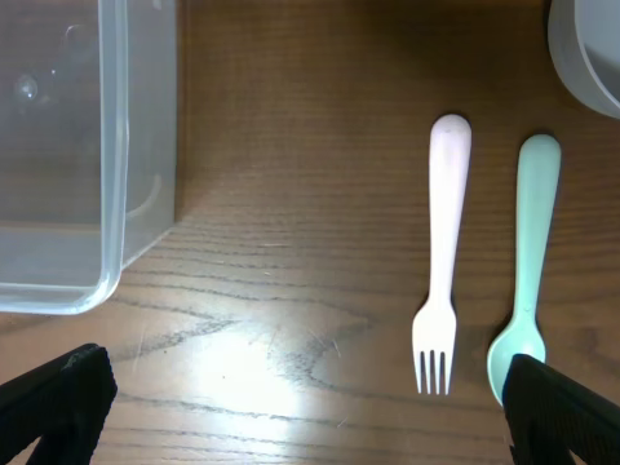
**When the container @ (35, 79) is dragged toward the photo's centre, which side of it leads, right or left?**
right

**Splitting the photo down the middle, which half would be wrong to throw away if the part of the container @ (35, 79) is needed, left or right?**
left

